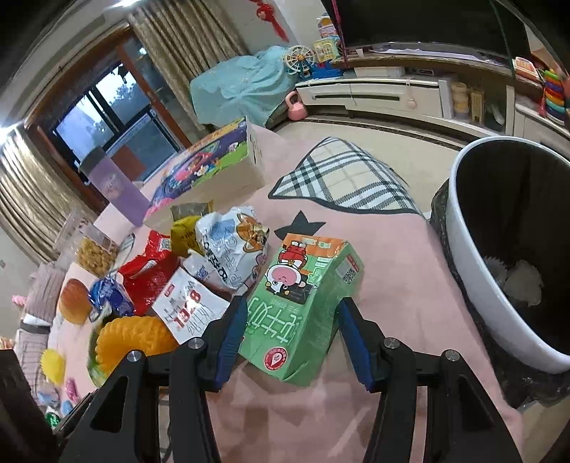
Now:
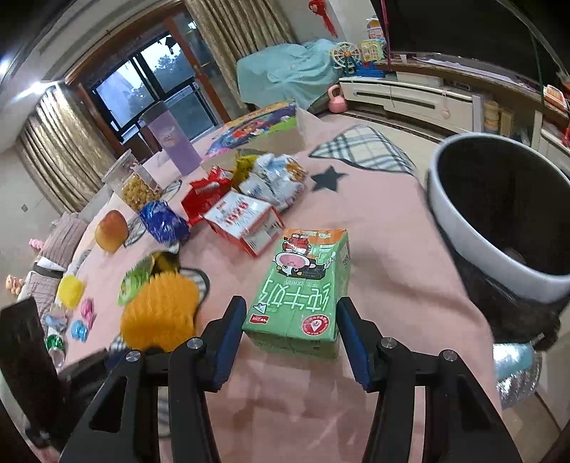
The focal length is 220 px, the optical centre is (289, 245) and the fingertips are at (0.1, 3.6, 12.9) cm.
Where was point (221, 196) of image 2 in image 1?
[167, 275]
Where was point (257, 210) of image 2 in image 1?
[209, 308]
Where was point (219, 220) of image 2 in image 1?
[169, 316]
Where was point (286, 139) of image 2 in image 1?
[238, 174]
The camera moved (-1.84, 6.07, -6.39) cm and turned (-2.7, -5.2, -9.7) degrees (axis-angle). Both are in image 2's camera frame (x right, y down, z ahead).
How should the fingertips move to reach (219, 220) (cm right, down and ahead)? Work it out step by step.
Same point in image 1: (169, 316)
Lens distortion: too large to triangulate
Depth by eye ~ 22.1 cm
Right of the camera ~ -7.3 cm
Down from the camera ~ -2.6 cm
From the fingertips = (right, down, depth) - fingertips = (-7.3, -2.6, 22.1) - (0.1, 3.6, 12.9) = (-7.4, -6.2, 9.2) cm
Would the fingertips close on that exact spot? no
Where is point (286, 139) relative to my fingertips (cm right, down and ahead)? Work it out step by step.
Same point in image 1: (238, 174)
Lens distortion: too large to triangulate
Depth by eye ~ 30.3 cm
Right of the camera ~ -0.5 cm
Down from the camera ~ -15.8 cm
From the fingertips = (right, down, depth) - fingertips = (-0.5, -15.8, 30.3) - (0.1, 3.6, 12.9) = (-0.6, -19.4, 17.4) cm
Would the fingertips close on that exact spot? no
